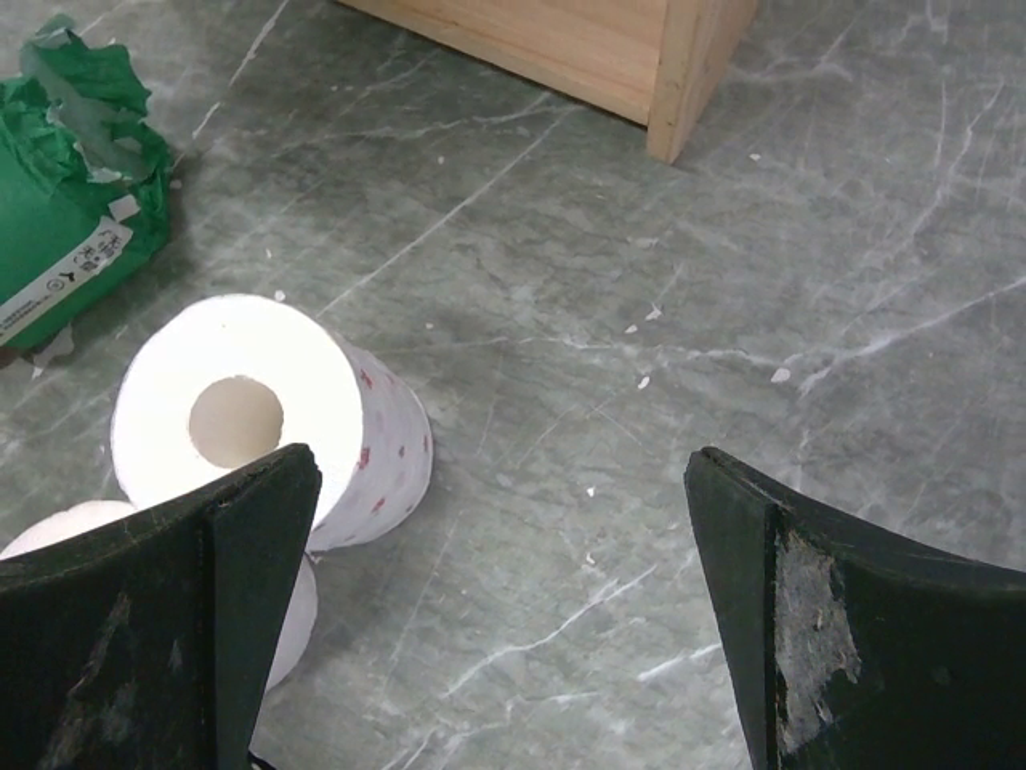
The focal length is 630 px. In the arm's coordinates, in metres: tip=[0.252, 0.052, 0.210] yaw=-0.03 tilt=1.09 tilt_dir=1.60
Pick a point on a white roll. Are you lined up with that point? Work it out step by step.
White roll: pixel (241, 377)
Spot straight below the gripper: (561, 484)
Error right in the picture: about -0.124 m
Error up in the picture: about 0.038 m
Picture right, in the arm's axes = (cos(yaw), sin(yaw)) = (cos(-0.03), sin(-0.03)) = (1.000, -0.030)
Picture up, in the arm's axes = (-sin(yaw), cos(yaw)) = (0.030, 1.000)
Move = error right * picture right + error up * picture up = -0.124 * (1.000, -0.030) + 0.038 * (0.030, 1.000) = (-0.123, 0.042) m
New position = tip + move = (0.252, 0.052) + (-0.123, 0.042) = (0.129, 0.094) m
Length of the move = sqrt((-0.123)^2 + 0.042^2) = 0.130 m
Lined up (within 0.02 m)? 0.130 >= 0.02, so no
